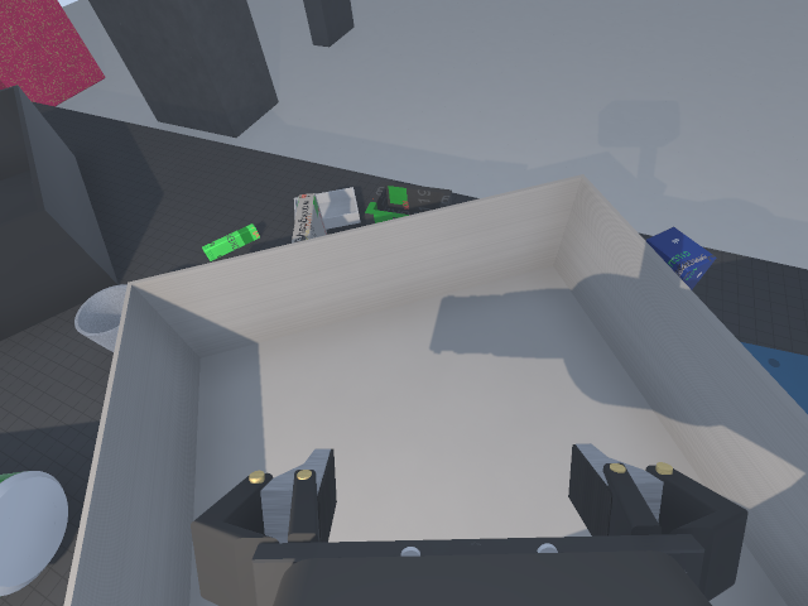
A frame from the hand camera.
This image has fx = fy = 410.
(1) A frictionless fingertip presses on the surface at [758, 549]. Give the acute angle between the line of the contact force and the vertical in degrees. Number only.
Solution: 89
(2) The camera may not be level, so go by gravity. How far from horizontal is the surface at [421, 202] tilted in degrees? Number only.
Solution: 90
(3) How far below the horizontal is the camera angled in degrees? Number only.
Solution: 52
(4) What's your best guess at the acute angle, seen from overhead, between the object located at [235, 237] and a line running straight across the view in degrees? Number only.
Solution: 35
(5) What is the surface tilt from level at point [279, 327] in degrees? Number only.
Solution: 90
